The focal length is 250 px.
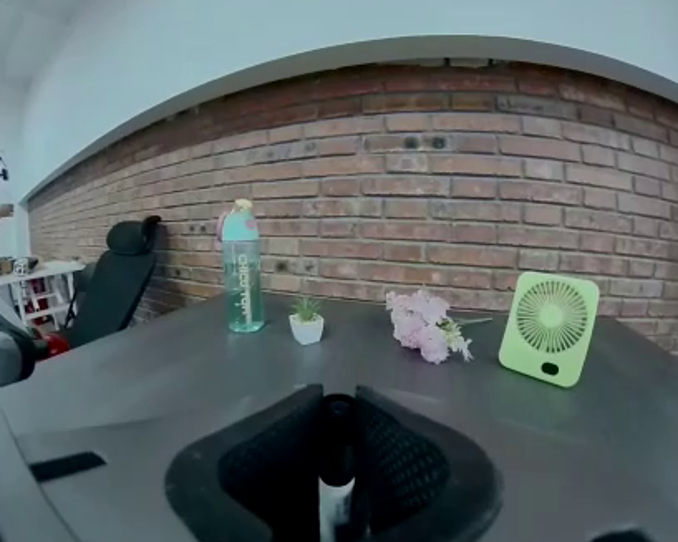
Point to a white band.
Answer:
[334, 493]

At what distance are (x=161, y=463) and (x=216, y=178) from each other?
2.801 feet

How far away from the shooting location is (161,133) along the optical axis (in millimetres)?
871

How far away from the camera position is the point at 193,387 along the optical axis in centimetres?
32.2

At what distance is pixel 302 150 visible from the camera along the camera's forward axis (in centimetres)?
69.9

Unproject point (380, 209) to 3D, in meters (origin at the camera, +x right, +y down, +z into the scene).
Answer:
(0.112, -0.167, 0.661)

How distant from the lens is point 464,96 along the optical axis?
0.537 meters

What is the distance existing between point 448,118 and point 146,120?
1.107 metres

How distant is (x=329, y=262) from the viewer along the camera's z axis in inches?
28.81

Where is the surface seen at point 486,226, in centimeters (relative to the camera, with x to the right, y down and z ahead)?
(38.0, -11.5, 58.2)

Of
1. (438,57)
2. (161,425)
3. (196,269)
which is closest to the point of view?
(161,425)

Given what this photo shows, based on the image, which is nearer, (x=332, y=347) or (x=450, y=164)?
(x=332, y=347)

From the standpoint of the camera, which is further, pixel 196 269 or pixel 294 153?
pixel 196 269

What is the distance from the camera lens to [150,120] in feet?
2.561

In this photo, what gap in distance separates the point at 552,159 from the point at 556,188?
2.98 inches

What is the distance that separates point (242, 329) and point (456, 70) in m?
0.845

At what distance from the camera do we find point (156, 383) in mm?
316

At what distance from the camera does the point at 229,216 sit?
0.474 meters
